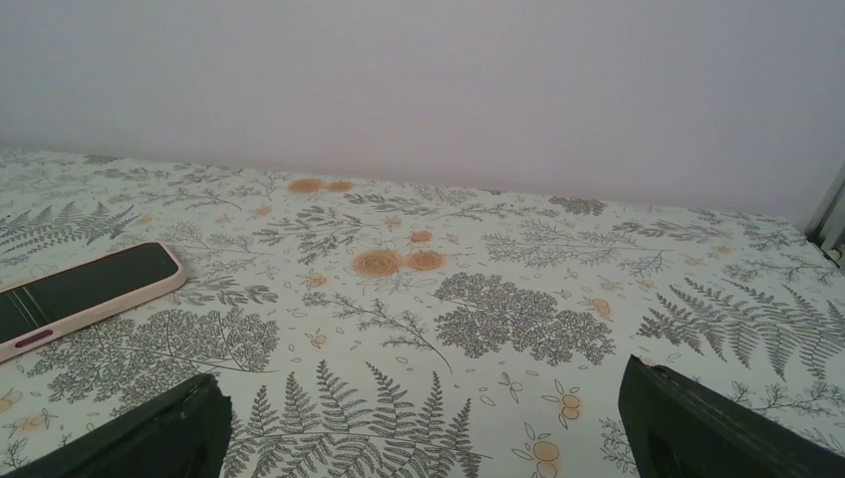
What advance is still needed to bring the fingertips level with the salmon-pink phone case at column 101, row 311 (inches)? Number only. 6.8
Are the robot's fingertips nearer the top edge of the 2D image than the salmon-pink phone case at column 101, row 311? No.
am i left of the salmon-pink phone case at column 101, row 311 No.
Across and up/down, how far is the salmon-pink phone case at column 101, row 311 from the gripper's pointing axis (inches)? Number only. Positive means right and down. -9.3, 4.0
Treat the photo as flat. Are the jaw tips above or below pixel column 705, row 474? Above.
